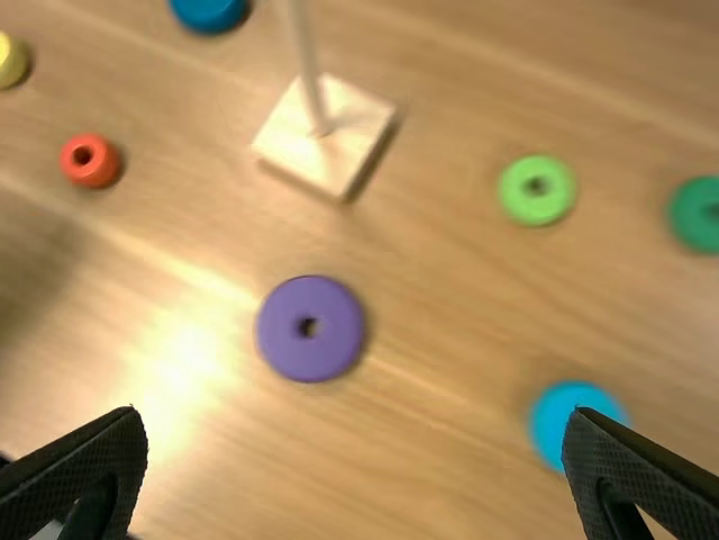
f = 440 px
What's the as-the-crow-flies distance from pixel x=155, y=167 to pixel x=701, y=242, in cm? 43.0 centimeters.
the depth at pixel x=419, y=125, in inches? 14.3 inches.
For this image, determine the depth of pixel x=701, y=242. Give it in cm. 31.5 centimeters.
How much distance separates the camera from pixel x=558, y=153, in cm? 35.3 centimeters.
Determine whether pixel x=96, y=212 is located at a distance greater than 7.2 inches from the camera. Yes.
